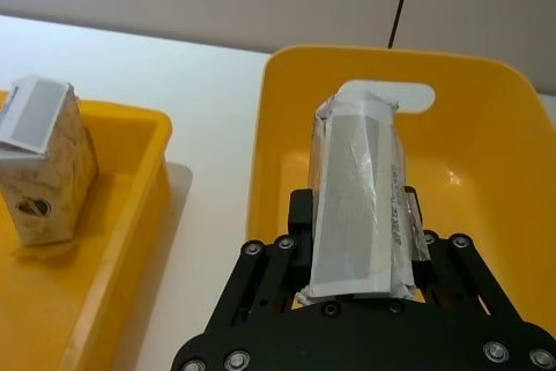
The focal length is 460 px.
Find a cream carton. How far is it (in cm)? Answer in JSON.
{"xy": [37, 146], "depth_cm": 25.7}
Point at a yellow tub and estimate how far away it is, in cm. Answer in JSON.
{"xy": [494, 177], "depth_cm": 38.0}
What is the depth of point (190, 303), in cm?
31.6
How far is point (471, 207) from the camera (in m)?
0.40
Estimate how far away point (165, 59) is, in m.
0.48
